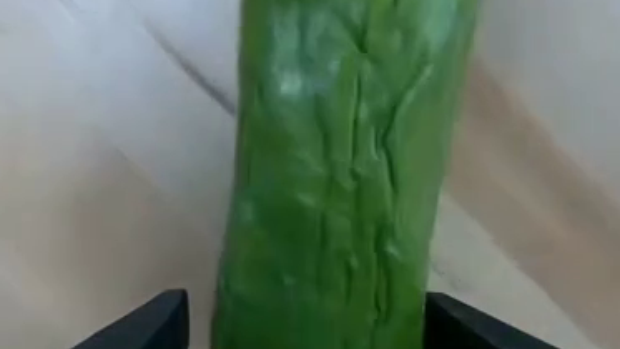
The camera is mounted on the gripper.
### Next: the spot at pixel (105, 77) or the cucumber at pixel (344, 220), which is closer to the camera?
The closer one is the cucumber at pixel (344, 220).

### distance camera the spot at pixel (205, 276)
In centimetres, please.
Around 11.2 centimetres.

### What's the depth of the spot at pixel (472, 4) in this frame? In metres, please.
Its depth is about 0.088 metres.

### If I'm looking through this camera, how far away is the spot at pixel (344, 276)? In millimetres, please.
It's about 86 millimetres away.

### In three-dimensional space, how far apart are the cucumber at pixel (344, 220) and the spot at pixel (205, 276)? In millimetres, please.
Straight line: 41 millimetres.

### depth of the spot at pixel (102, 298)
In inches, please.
Maybe 4.4 inches.

